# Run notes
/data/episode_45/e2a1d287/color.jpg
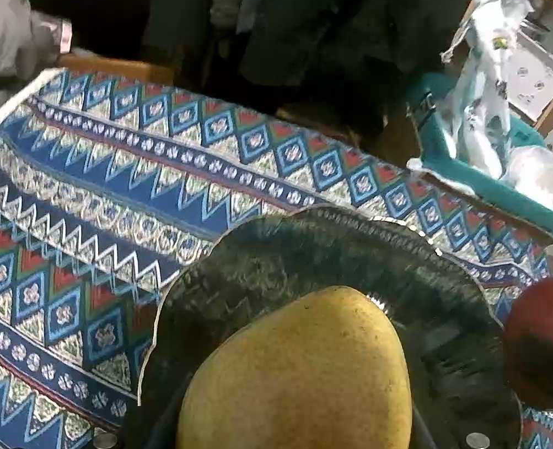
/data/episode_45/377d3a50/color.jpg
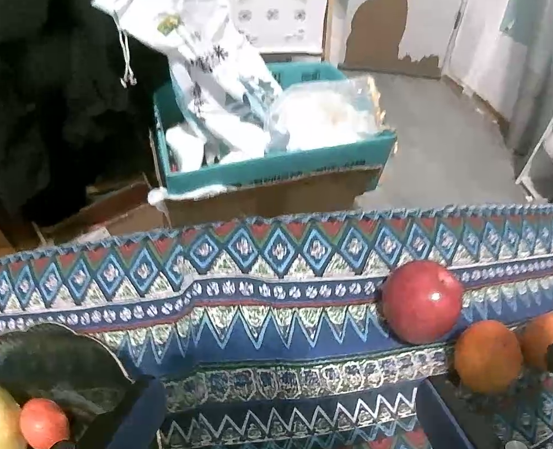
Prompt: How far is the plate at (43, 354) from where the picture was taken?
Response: Around 22.2 cm.

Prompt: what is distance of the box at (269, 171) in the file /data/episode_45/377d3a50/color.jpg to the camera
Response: Around 46.4 cm.

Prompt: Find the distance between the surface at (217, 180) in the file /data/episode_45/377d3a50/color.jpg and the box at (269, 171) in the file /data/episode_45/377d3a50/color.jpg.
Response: Around 7.2 cm.

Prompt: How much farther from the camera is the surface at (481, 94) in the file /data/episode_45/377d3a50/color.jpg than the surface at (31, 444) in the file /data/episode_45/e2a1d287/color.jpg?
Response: 129.6 cm.

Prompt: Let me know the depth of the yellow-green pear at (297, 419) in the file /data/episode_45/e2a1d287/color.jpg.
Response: Around 6.6 cm.

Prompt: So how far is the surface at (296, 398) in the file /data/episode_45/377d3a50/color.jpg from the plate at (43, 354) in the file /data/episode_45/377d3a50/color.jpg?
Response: Around 21.7 cm.

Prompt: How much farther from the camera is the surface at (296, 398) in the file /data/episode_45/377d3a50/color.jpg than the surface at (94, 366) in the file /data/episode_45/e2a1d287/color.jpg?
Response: 4.2 cm.

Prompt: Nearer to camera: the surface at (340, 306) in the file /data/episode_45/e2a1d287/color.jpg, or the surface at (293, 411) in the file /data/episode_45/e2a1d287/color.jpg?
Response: The surface at (293, 411) in the file /data/episode_45/e2a1d287/color.jpg.

